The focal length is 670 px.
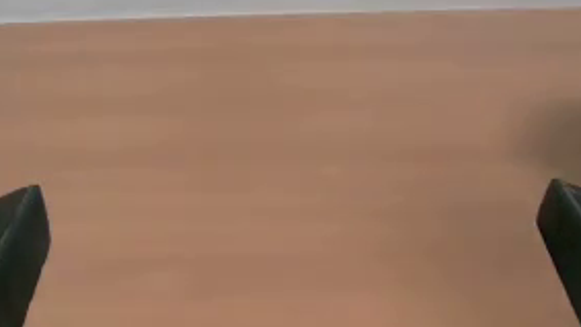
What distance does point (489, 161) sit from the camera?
0.57 metres

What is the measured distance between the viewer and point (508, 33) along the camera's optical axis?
2.597 ft

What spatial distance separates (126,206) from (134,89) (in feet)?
0.66

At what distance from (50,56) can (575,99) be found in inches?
21.85

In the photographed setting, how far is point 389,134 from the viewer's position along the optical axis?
0.60 meters

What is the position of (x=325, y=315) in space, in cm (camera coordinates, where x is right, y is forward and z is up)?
(2.2, 41.9, -9.7)

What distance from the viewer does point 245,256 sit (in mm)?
467

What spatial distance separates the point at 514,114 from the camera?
25.06 inches

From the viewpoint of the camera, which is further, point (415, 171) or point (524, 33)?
point (524, 33)

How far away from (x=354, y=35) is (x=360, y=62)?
74 mm

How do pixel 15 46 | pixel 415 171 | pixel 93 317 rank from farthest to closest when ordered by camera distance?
1. pixel 15 46
2. pixel 415 171
3. pixel 93 317

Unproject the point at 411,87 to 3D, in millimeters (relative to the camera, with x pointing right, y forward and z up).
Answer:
(120, 681, 74)

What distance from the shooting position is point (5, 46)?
0.78 m

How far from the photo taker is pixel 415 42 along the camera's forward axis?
772 millimetres

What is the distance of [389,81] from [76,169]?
1.062 feet

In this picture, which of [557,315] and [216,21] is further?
[216,21]

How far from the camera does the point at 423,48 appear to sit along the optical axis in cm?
76.1

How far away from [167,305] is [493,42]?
51.2cm

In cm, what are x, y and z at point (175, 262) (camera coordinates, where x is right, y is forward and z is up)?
(-8.1, 46.3, -6.9)

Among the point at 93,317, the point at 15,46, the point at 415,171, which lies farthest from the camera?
the point at 15,46

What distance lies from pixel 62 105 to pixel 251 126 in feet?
0.64

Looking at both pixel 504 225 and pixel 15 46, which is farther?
pixel 15 46

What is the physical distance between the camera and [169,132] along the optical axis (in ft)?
2.00
